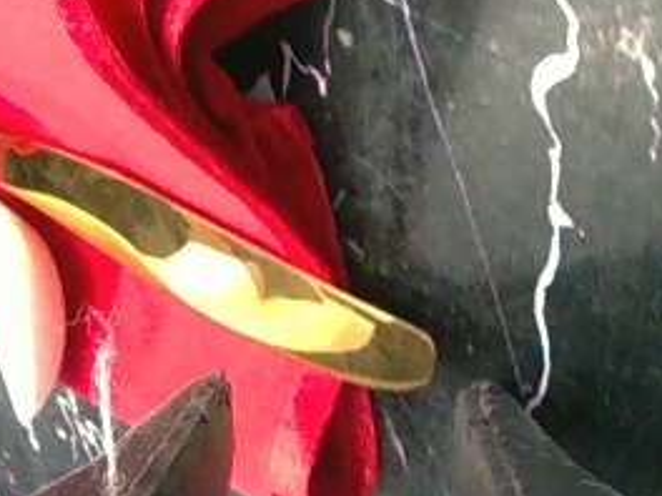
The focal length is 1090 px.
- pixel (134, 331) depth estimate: 20.1cm
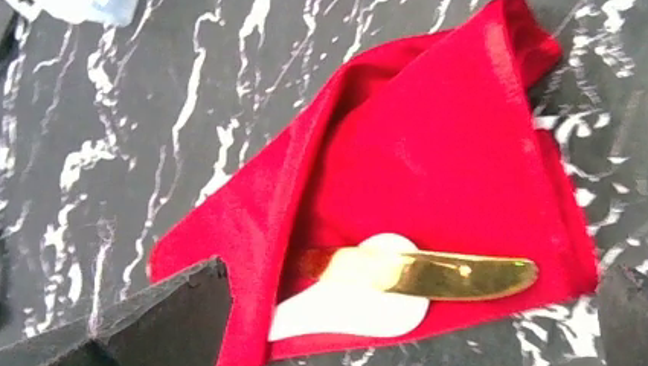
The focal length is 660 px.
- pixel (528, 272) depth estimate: 23.5cm
